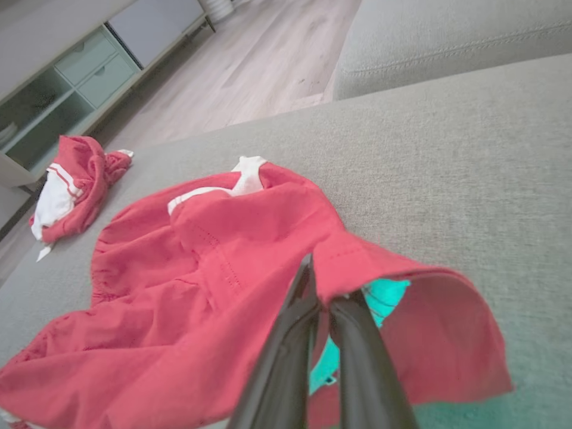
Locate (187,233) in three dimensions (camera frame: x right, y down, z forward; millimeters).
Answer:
(-69, 14, 216)

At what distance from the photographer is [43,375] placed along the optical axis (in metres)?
0.185

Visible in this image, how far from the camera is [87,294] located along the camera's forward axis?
296mm

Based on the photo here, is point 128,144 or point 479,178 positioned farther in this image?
point 128,144

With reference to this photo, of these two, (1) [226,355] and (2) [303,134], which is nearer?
(1) [226,355]

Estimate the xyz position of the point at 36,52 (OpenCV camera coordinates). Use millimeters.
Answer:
(-1536, -998, 1995)

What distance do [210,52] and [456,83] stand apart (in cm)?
250.5

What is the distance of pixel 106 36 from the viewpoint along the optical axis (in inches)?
78.37

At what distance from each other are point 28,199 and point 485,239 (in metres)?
2.446

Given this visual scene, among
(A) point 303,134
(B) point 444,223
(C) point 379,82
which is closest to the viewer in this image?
(B) point 444,223

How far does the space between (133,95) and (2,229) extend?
1335 millimetres

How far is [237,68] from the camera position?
1836 millimetres

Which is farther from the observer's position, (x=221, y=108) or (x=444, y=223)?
(x=221, y=108)

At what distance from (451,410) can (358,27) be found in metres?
0.573

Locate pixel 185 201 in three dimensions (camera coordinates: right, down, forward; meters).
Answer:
(-0.072, -0.009, 0.224)

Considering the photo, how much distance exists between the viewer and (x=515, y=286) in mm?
123

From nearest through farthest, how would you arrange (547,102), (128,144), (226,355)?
(226,355)
(547,102)
(128,144)

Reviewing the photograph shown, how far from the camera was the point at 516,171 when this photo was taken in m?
0.160

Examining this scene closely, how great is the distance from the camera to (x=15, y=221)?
6.146 feet

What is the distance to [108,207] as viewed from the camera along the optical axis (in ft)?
1.338

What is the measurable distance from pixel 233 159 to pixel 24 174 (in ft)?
6.030

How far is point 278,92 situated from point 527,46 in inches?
44.84

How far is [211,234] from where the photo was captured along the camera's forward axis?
8.18 inches
